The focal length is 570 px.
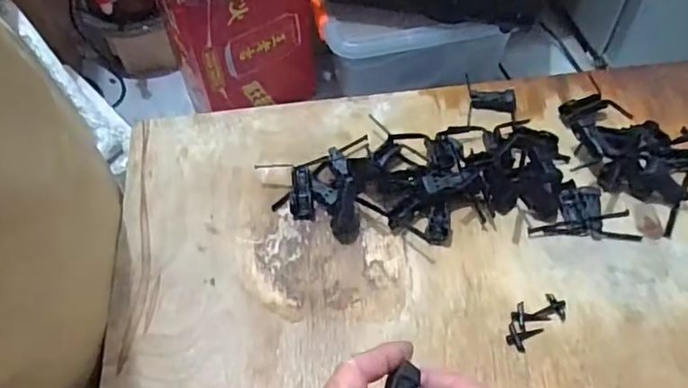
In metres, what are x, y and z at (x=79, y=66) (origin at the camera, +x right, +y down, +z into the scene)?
(-0.497, -0.240, 1.065)

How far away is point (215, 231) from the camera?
520 millimetres

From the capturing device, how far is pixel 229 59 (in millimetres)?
859

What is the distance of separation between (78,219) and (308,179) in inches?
7.80

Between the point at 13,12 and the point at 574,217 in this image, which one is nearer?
the point at 574,217

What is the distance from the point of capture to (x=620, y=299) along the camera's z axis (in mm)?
474

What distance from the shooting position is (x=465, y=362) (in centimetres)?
44.7

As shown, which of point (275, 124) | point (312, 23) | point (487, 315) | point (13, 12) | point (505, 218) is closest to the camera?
point (487, 315)

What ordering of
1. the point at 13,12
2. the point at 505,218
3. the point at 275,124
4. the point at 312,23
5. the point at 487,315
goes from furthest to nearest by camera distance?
1. the point at 312,23
2. the point at 13,12
3. the point at 275,124
4. the point at 505,218
5. the point at 487,315

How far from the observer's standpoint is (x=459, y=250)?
19.82 inches

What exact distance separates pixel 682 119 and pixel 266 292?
1.478ft

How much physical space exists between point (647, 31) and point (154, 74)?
0.866 metres

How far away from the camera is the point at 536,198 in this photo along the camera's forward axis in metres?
0.516

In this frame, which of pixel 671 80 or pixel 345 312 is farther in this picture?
pixel 671 80

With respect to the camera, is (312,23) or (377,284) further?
(312,23)

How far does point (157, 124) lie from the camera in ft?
1.963

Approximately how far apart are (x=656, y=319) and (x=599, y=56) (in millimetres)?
698

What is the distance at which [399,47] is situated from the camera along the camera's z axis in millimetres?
916

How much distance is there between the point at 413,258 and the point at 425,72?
0.564 m

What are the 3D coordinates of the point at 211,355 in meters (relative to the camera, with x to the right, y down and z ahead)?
(-0.106, 0.129, 0.454)

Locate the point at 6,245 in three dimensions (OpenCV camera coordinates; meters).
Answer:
(-0.199, 0.031, 0.335)

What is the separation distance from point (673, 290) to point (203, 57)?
66.6 centimetres

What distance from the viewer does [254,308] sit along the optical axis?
1.561ft
